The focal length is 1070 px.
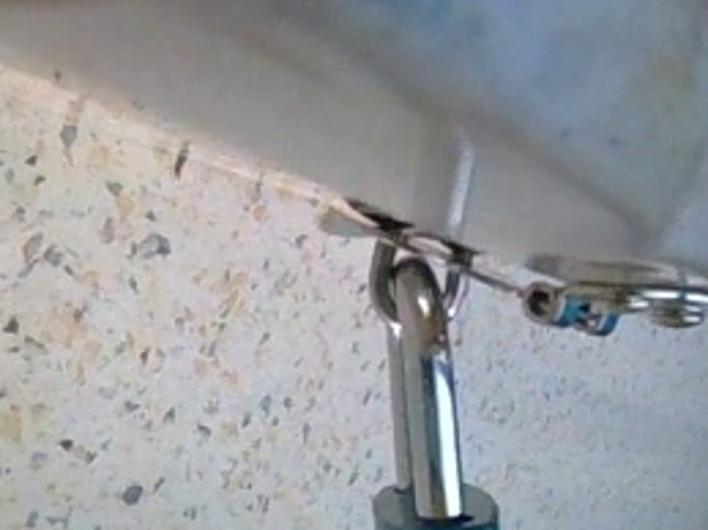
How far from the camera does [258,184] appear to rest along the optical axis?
0.538 ft

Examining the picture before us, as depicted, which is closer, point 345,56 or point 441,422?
point 345,56

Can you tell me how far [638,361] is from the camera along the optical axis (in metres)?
0.359

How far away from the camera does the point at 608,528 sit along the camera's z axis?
1.229 feet

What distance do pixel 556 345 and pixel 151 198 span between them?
0.167m

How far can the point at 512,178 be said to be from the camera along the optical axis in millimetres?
63

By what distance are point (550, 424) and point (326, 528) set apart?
113 mm

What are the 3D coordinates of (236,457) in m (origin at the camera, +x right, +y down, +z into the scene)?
(-0.019, 0.031, 0.175)

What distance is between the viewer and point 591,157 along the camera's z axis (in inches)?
2.45

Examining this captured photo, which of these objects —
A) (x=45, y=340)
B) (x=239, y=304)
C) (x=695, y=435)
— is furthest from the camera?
(x=695, y=435)

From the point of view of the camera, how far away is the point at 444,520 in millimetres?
89

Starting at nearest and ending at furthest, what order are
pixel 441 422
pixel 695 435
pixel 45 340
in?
pixel 441 422
pixel 45 340
pixel 695 435

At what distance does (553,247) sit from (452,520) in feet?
0.092

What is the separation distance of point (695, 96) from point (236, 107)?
0.031 meters

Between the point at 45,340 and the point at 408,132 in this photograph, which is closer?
the point at 408,132

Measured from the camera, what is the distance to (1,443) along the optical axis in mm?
133

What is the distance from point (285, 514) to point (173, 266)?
0.061 m

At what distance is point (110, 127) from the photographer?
137 mm

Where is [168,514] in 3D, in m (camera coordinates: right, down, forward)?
(-0.028, 0.038, 0.164)

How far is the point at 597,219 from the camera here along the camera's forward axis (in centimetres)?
6.9

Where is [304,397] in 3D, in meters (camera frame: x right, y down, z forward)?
(-0.008, 0.023, 0.188)

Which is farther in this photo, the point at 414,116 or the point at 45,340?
the point at 45,340
